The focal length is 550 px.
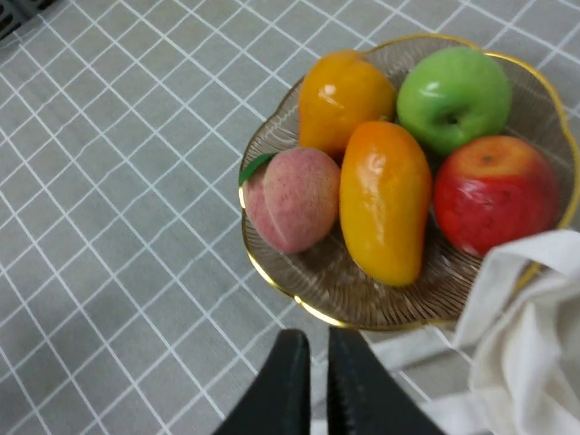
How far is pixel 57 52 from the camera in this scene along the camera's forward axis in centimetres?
68.0

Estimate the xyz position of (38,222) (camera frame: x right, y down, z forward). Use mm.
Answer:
(-259, 5, 572)

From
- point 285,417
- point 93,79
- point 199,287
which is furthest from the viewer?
point 93,79

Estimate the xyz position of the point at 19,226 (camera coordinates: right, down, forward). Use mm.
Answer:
(-282, 10, 578)

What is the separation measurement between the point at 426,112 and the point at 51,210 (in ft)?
1.29

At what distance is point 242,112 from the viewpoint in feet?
1.80

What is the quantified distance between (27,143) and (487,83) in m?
0.50

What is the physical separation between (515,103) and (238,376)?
1.018 ft

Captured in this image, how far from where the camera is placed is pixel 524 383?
31.0 centimetres

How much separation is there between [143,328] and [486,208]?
30.4cm

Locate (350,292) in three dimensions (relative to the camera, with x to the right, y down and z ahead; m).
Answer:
(0.047, 0.058, 0.423)

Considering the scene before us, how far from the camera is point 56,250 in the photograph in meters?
0.55

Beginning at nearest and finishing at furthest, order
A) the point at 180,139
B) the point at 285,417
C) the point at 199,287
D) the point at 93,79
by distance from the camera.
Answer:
the point at 285,417
the point at 199,287
the point at 180,139
the point at 93,79

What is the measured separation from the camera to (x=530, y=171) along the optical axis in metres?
0.34

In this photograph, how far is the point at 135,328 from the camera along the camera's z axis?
1.586ft

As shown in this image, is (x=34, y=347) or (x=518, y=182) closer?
(x=518, y=182)

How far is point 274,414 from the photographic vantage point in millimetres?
81

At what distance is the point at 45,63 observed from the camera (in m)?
0.68

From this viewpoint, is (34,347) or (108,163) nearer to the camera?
(34,347)

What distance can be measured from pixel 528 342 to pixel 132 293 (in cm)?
33.7

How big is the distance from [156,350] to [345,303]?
0.565ft

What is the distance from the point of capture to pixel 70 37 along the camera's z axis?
68.6 cm

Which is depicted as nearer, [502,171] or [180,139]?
[502,171]
